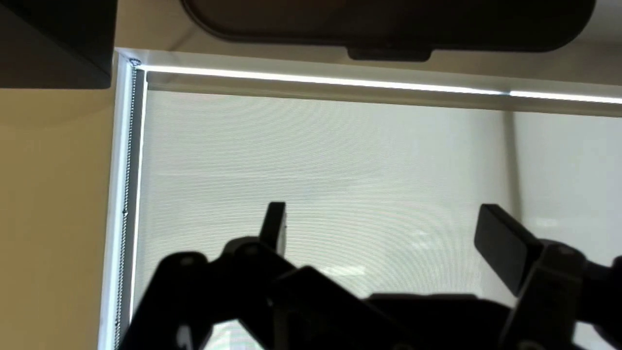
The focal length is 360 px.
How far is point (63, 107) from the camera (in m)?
0.649
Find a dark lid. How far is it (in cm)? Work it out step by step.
Pixel: (388, 22)
Endpoints: (205, 30), (582, 30)
Size in the image = 582 - 205 = 377 px
Physical size ≈ 20.2 cm
Distance from the camera = focal length * physical size / size in the image = 360 * 20.2 / 377 = 19.3 cm
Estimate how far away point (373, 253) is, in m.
0.754
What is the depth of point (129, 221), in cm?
69.0
